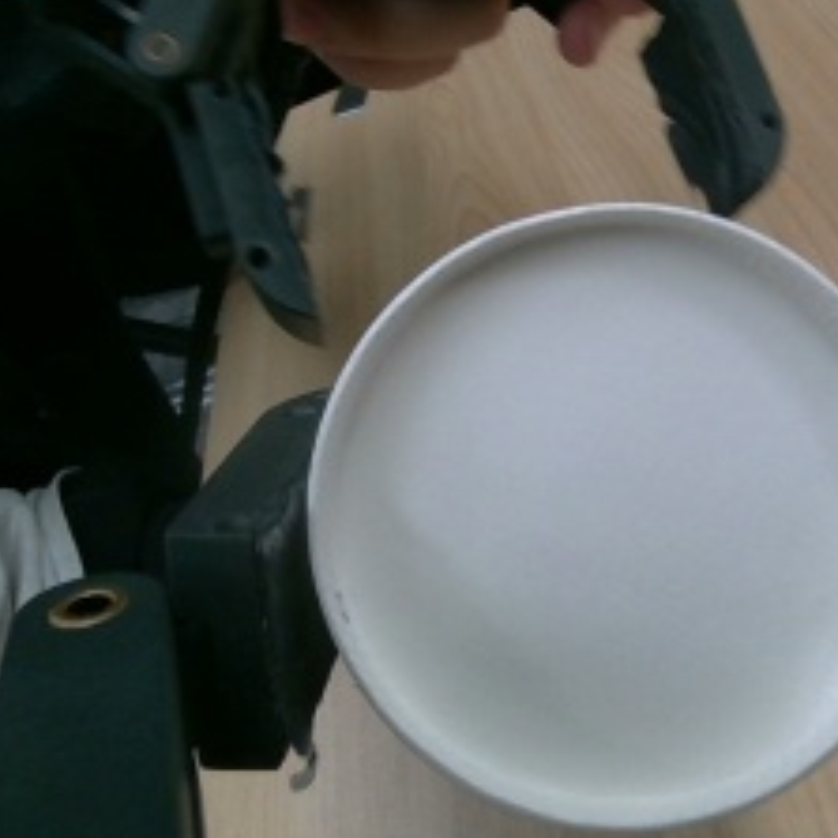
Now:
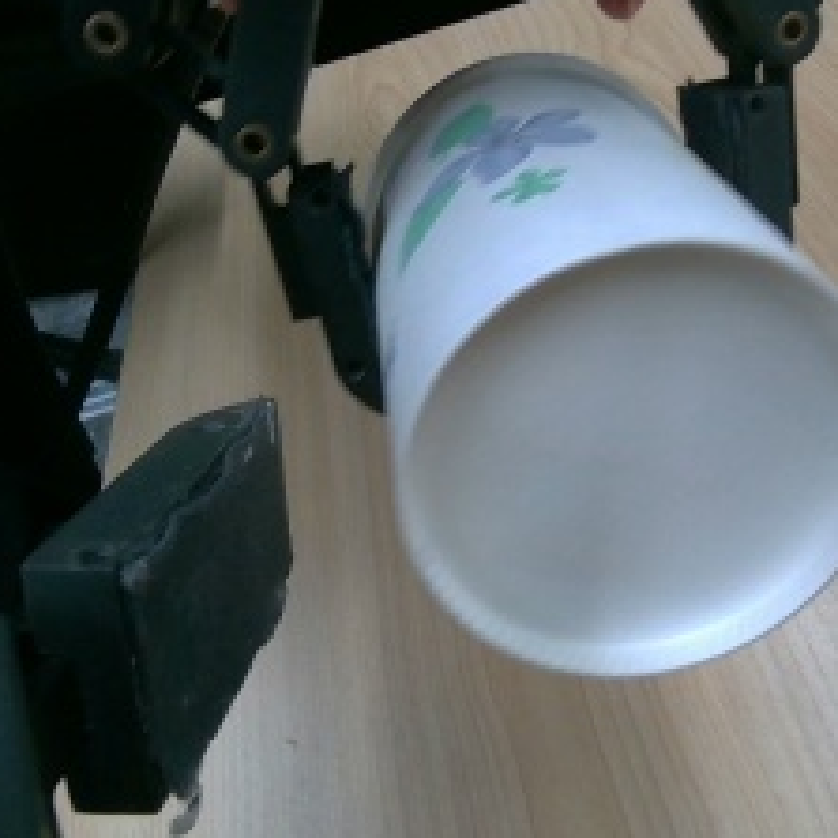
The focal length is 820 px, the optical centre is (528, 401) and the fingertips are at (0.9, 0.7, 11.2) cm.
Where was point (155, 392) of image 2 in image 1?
[243, 392]
